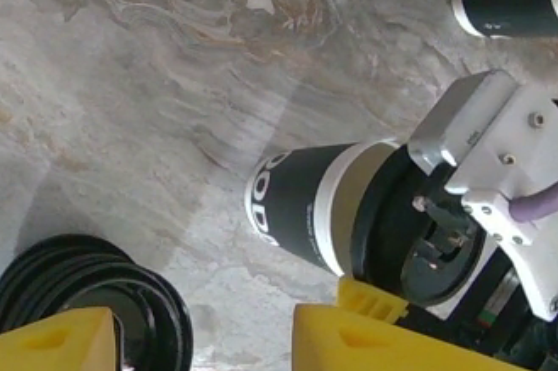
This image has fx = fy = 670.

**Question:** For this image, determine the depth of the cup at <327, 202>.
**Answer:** About 13.5 inches.

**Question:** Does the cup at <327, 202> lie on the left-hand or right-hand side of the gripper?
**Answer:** I'm going with right.

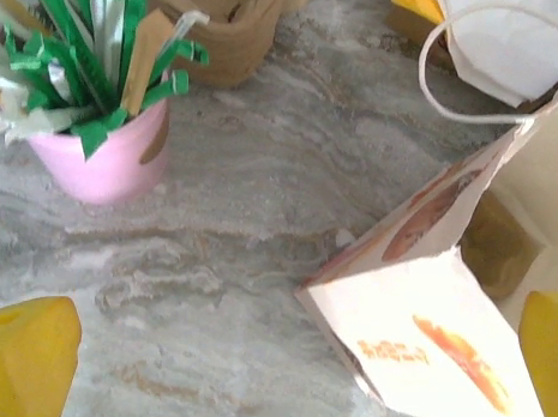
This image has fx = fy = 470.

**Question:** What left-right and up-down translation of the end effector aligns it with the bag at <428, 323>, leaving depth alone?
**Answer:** I'd say 2.5 inches right and 3.9 inches down.

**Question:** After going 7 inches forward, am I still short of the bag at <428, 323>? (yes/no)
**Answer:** No.

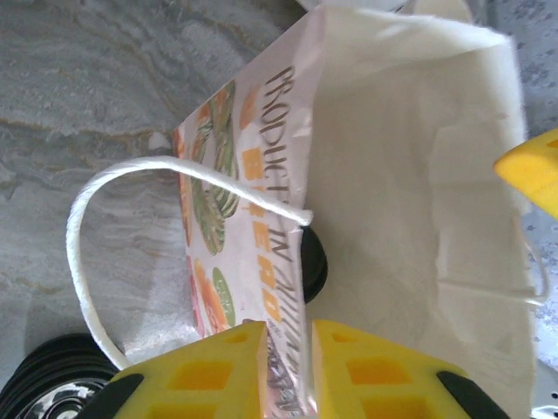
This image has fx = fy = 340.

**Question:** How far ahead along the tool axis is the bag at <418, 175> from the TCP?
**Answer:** That'd be 5.4 inches.

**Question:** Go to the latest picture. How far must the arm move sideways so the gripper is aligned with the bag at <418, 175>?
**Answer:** Approximately 3.3 inches right.

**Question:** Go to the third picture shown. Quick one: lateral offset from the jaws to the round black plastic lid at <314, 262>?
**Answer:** 0.9 inches right, more or less.

